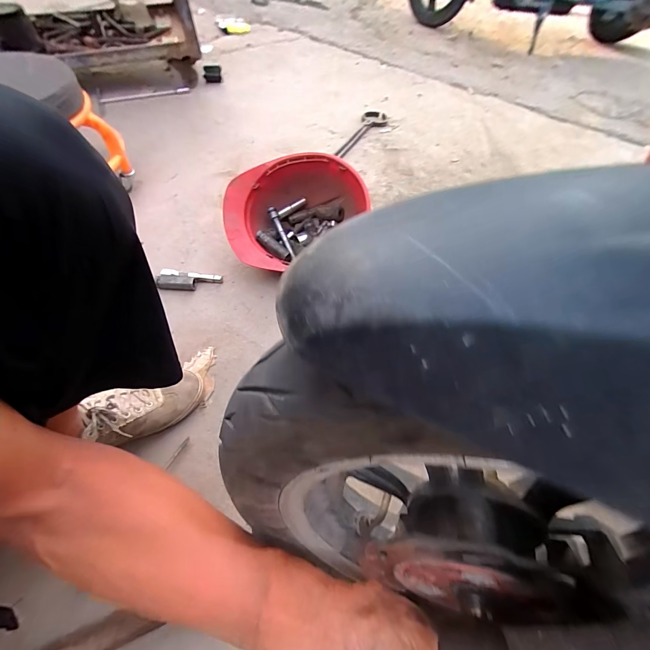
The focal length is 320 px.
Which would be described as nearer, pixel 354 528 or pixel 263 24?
pixel 354 528

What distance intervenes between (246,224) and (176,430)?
40.9 centimetres

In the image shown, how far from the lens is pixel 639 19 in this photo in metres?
1.562

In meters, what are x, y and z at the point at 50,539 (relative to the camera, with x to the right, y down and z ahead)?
(-0.205, 0.160, 0.238)

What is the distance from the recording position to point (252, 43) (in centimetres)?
141.9

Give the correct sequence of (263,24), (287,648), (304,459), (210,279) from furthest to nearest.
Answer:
(263,24), (210,279), (287,648), (304,459)

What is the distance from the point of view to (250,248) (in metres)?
0.642

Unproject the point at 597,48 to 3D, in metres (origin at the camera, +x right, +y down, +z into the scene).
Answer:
(1.482, -1.507, 1.739)

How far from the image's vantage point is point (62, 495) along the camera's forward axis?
24.1 cm

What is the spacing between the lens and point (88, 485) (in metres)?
0.249

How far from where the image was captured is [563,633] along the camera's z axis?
0.122 m

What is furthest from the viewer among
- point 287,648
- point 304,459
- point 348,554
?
point 348,554

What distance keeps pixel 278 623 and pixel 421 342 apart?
269 mm

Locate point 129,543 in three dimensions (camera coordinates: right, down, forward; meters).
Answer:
(-0.149, 0.167, 0.243)

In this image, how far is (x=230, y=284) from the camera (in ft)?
2.227

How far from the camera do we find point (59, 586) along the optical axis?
0.410 m

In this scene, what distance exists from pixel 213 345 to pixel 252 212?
0.293 meters

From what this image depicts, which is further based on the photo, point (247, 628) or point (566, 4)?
point (566, 4)

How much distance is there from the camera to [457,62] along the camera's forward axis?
5.044 feet

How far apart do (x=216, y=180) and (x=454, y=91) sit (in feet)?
3.231

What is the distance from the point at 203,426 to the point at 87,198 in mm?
414

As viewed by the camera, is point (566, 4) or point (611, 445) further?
point (566, 4)

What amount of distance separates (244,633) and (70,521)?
0.505 feet
